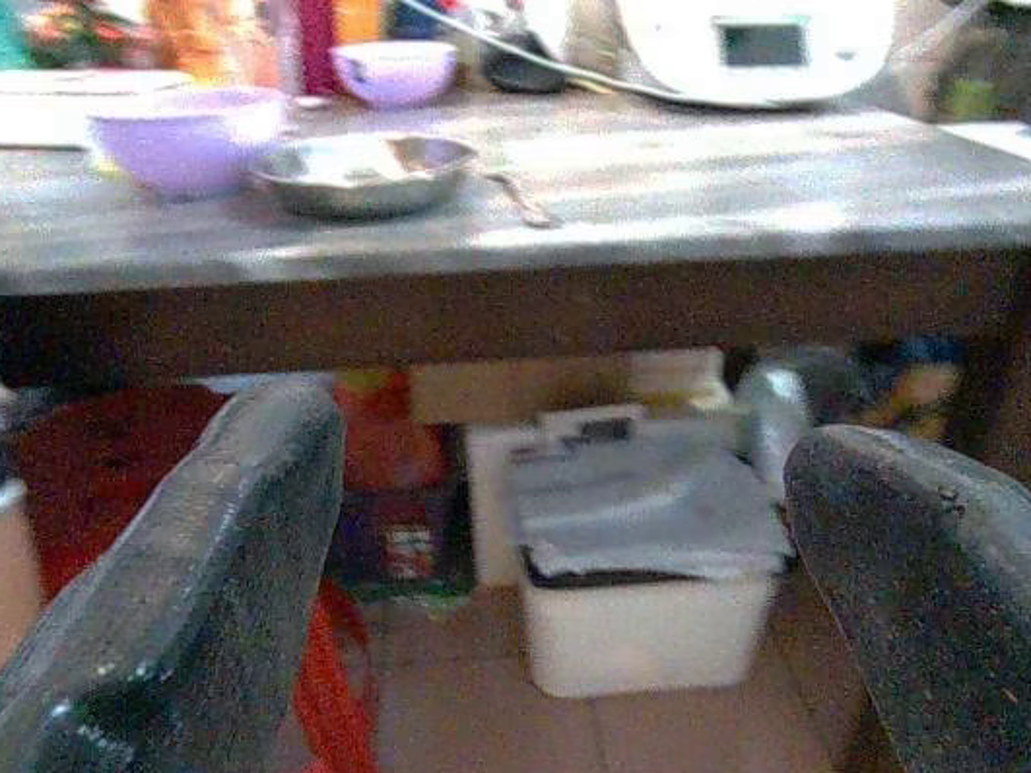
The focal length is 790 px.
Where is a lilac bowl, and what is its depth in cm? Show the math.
Pixel: (391, 76)
Endpoints: (338, 74), (453, 74)
Size in pixels = 453 - 338 = 115 px
Physical size: about 13.0 cm
Depth = focal length * physical size / size in pixels = 790 * 13.0 / 115 = 89.3 cm
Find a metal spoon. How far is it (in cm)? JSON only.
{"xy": [532, 214], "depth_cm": 52.1}
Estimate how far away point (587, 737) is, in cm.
99.7
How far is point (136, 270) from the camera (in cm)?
46.1
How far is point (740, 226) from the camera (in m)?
0.49
